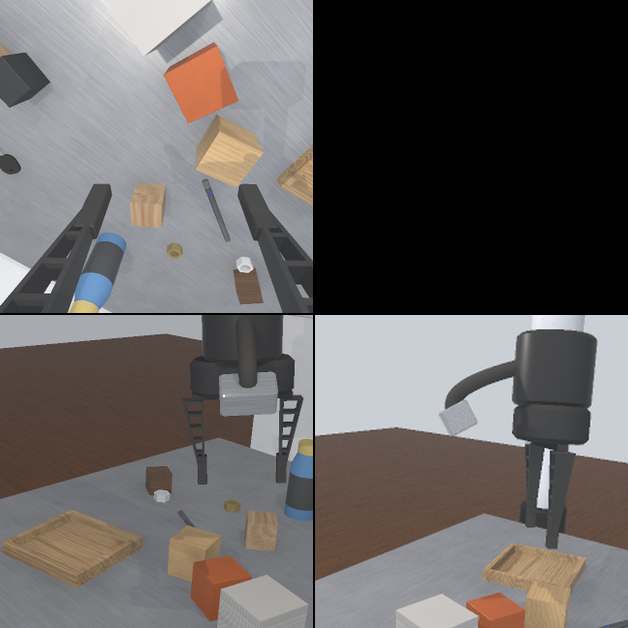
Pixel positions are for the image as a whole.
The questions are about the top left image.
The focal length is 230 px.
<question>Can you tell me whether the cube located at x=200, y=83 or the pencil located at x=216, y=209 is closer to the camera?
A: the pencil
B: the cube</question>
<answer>B</answer>
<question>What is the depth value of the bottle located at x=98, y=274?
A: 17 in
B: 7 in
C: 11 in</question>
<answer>C</answer>
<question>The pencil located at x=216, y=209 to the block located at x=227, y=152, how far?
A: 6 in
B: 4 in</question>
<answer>B</answer>
